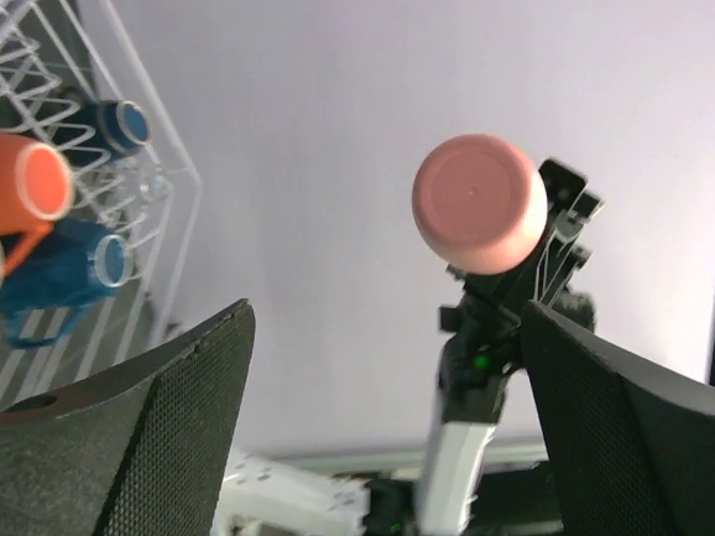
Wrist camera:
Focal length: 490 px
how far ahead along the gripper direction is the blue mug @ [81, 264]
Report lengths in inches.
6.5 inches
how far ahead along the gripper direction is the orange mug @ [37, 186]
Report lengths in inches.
7.1 inches
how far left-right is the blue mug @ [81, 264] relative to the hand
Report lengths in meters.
0.253 meters to the left
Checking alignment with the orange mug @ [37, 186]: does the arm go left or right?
left
